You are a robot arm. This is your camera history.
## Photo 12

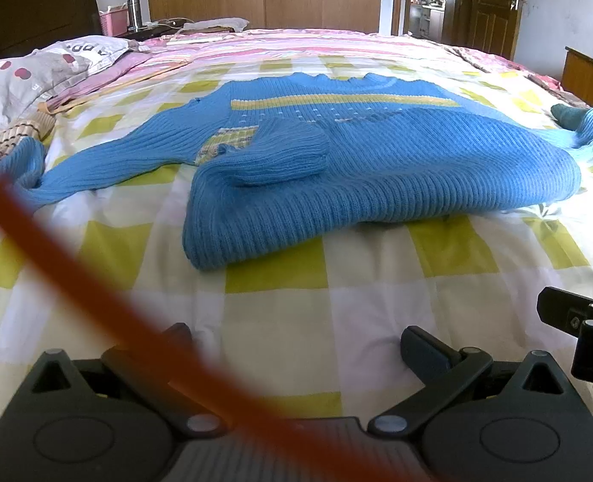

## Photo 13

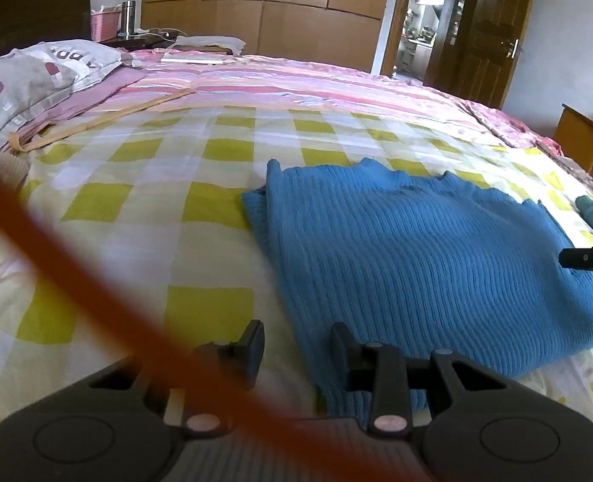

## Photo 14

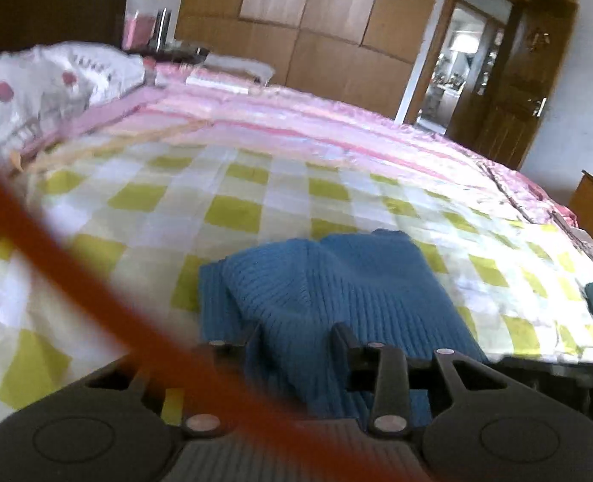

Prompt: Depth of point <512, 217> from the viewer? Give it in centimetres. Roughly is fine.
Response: 62

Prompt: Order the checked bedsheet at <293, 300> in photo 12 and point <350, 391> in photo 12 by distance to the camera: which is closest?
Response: point <350, 391> in photo 12

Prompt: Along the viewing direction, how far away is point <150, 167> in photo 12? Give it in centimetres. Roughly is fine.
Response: 25

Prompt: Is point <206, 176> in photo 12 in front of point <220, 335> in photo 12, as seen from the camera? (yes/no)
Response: No

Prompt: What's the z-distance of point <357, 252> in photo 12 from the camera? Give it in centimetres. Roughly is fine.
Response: 19

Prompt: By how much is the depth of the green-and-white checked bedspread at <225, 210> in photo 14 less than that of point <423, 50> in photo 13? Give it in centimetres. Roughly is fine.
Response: 431

